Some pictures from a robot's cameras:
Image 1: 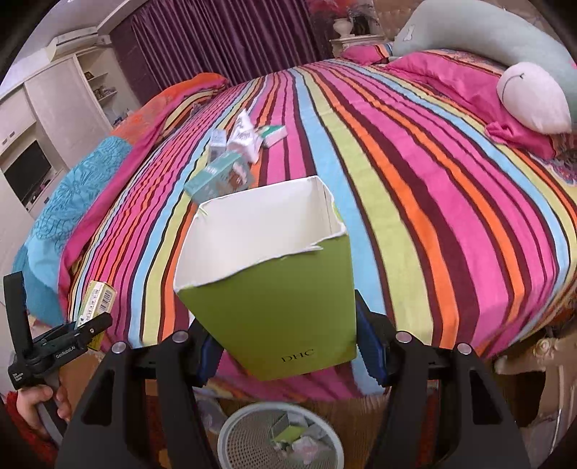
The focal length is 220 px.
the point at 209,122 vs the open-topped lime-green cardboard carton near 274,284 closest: The open-topped lime-green cardboard carton near 274,284.
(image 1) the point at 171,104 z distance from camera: 72.7 centimeters.
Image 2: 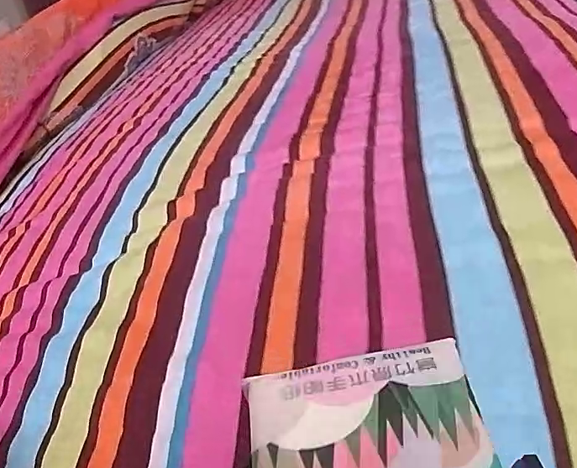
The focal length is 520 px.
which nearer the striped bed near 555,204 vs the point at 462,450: The point at 462,450.
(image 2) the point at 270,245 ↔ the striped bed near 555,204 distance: 17.5 centimeters.
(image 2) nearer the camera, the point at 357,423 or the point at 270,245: The point at 357,423.
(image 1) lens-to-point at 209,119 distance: 67.4 centimeters.
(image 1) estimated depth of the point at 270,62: 201.2 centimeters.
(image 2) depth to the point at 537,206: 27.5 centimeters.
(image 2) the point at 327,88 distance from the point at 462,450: 45.8 centimeters.
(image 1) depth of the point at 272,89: 72.7 centimeters.
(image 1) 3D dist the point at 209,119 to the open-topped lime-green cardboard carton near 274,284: 80.3 centimeters.
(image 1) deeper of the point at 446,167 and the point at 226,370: The point at 446,167.
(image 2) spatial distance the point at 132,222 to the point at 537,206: 31.1 centimeters.
